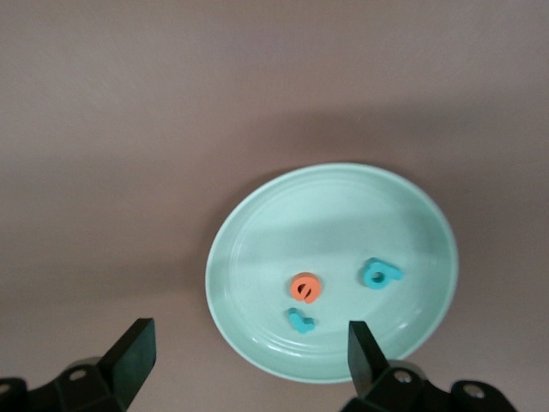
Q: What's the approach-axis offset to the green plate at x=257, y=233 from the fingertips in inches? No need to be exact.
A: Estimated 4 in.
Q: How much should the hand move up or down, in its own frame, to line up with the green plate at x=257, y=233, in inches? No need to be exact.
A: It's 1 in up.
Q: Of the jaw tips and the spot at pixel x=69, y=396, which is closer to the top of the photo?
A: The jaw tips are nearer the top of the photo than the spot at pixel x=69, y=396.
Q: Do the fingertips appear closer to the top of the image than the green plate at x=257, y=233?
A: No.
